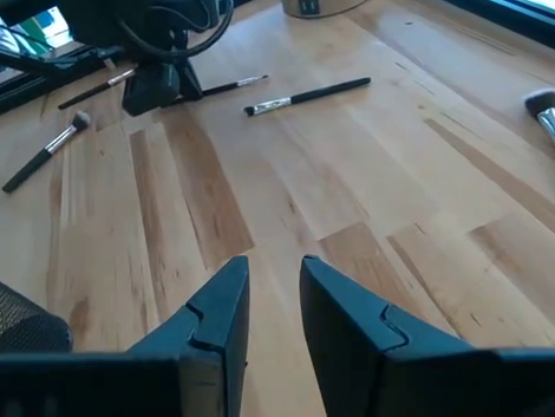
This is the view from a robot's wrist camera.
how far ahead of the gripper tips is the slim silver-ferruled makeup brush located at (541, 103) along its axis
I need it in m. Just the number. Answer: 0.207
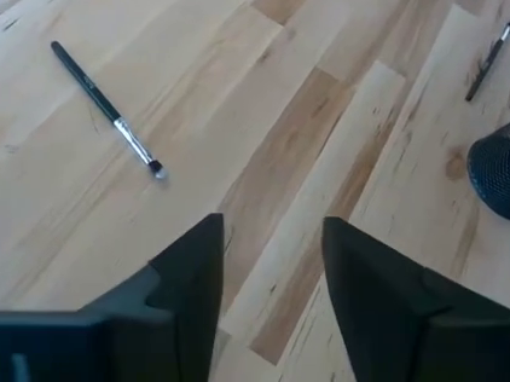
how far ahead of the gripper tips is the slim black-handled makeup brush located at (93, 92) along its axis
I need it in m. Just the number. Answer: 0.190
